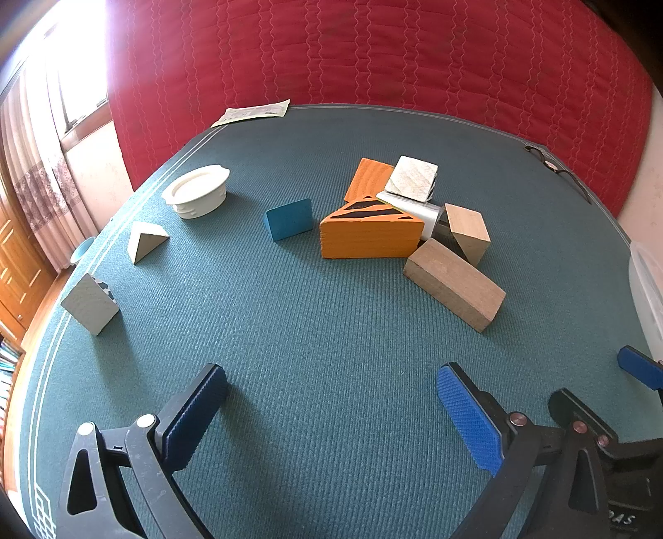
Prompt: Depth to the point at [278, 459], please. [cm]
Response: Looking through the camera, the point at [278, 459] is about 8.9 centimetres away.

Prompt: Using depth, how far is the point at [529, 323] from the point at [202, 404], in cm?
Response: Measured in 3D, the distance from the point at [529, 323] to the point at [202, 404] is 17.9 centimetres.

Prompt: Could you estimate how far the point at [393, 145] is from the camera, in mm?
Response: Along the camera's viewing axis, the point at [393, 145] is 275 millimetres out.

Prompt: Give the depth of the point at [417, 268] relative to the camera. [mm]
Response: The point at [417, 268] lies at roughly 137 millimetres from the camera.

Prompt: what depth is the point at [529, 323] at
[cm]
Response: Looking through the camera, the point at [529, 323] is about 12.4 centimetres away.

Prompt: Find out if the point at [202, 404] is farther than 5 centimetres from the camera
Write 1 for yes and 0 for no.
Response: 1

